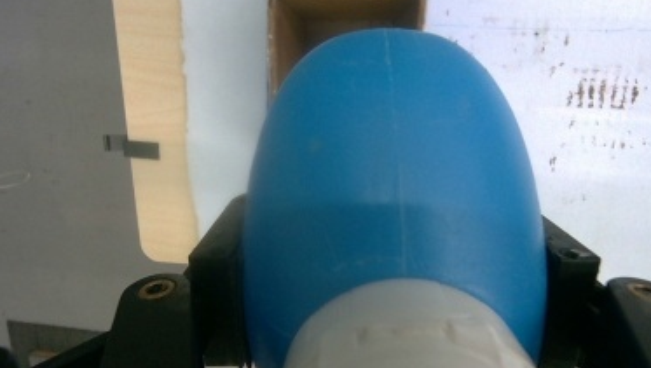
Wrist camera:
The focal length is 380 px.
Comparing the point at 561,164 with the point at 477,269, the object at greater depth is the point at 561,164.
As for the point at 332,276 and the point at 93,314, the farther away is the point at 93,314.
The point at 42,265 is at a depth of 124.6 cm.
